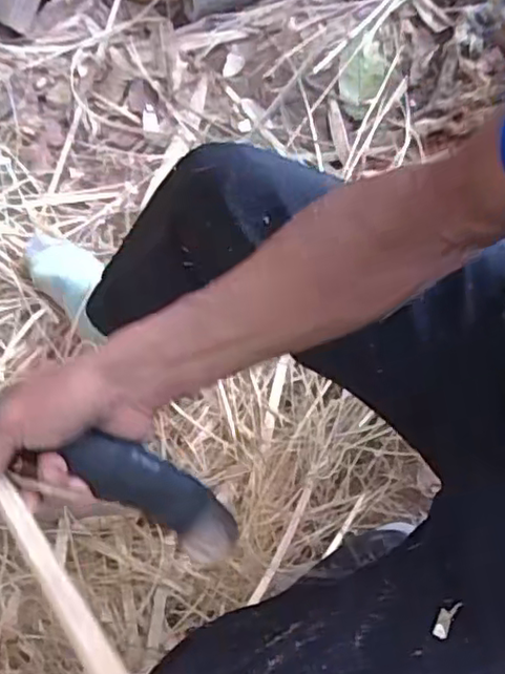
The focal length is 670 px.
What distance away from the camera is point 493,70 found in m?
1.160

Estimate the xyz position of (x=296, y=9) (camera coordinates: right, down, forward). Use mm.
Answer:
(82, -573, 1306)

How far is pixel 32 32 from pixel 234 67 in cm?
34.8

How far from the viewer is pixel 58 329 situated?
1.034m

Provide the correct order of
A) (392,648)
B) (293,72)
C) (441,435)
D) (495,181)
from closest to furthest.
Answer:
(495,181)
(392,648)
(441,435)
(293,72)

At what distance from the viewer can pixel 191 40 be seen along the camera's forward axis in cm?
125.5

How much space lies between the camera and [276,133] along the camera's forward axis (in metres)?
1.191

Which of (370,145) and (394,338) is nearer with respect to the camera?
(394,338)

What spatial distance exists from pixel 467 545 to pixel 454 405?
112mm

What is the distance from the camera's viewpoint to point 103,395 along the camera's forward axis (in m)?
0.414

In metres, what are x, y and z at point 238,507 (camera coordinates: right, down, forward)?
(-0.018, 0.239, 0.908)

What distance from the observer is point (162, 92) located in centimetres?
123.3

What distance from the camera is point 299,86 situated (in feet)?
4.026

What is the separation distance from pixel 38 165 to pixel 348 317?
85.9cm

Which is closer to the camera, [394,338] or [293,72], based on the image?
[394,338]

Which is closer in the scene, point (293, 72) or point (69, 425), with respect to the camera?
point (69, 425)

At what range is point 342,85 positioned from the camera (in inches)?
48.42

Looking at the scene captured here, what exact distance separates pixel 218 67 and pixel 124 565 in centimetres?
86.0

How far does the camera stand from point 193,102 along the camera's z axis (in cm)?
123.0

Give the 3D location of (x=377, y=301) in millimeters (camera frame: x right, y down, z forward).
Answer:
(84, -21, 455)

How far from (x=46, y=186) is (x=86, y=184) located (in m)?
0.063

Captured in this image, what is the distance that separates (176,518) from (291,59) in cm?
103.4

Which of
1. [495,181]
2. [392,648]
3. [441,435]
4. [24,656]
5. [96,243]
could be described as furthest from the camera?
[96,243]
